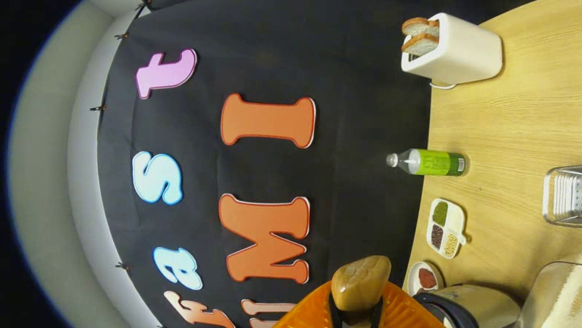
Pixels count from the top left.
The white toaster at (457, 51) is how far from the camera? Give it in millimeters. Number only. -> 290
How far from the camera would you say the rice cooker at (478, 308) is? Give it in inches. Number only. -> 8.1
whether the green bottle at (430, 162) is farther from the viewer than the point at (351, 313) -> Yes.
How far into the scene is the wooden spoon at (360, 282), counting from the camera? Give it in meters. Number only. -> 0.094
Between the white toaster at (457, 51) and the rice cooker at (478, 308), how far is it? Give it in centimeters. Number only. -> 50.6
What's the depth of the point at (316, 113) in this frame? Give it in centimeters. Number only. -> 70.5
